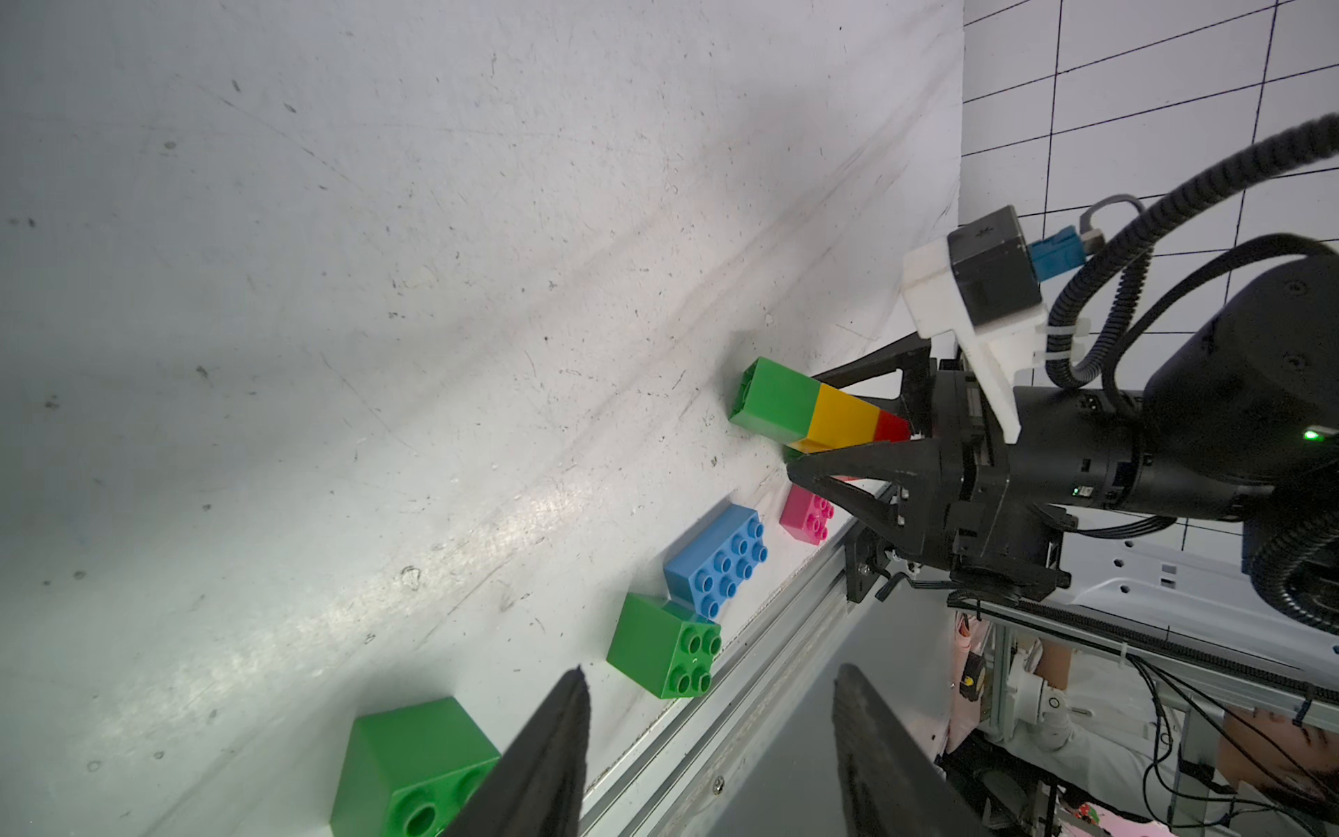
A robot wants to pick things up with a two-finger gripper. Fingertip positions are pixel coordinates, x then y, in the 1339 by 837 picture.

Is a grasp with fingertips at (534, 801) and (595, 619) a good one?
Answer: No

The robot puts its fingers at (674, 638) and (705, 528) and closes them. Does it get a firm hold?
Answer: No

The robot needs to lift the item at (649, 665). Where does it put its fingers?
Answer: [[641, 577], [645, 704]]

